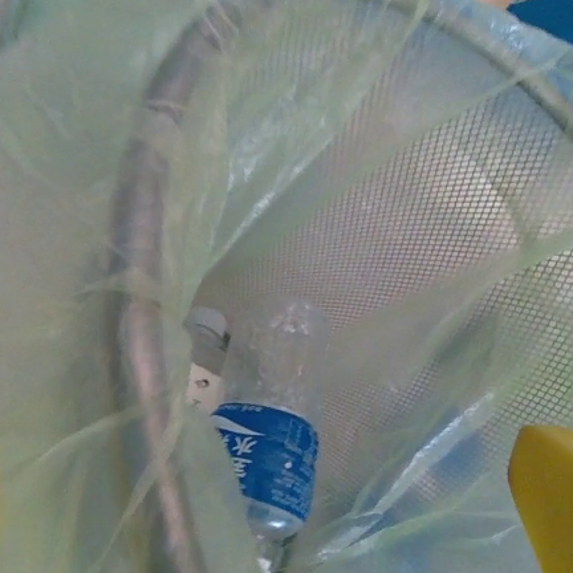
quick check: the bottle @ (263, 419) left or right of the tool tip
It's right for the bottle @ (263, 419).
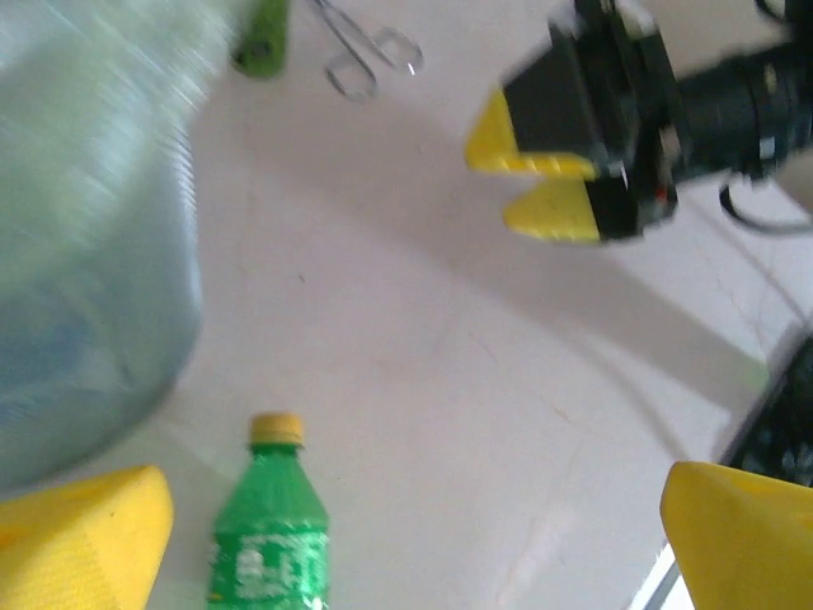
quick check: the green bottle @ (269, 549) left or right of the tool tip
It's left for the green bottle @ (269, 549).
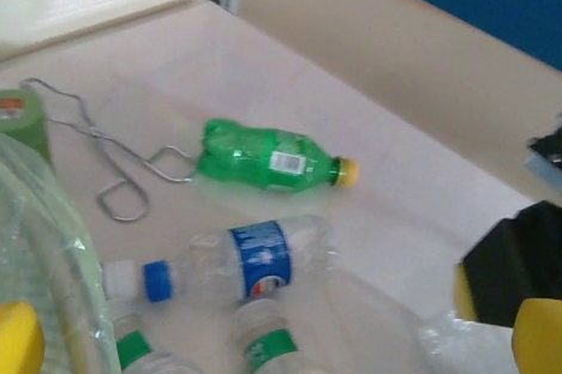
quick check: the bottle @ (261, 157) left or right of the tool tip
It's left for the bottle @ (261, 157).
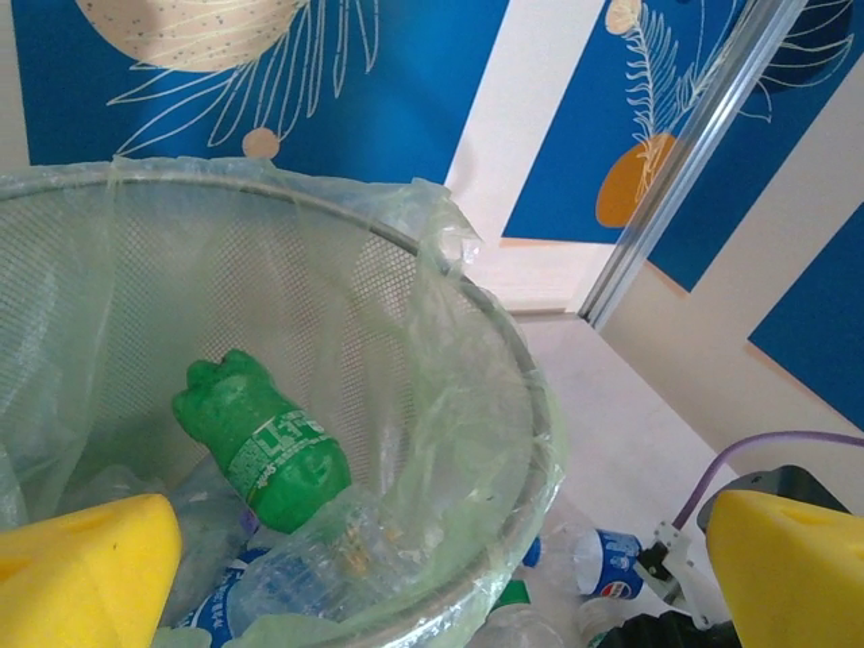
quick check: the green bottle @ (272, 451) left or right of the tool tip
It's left for the green bottle @ (272, 451).
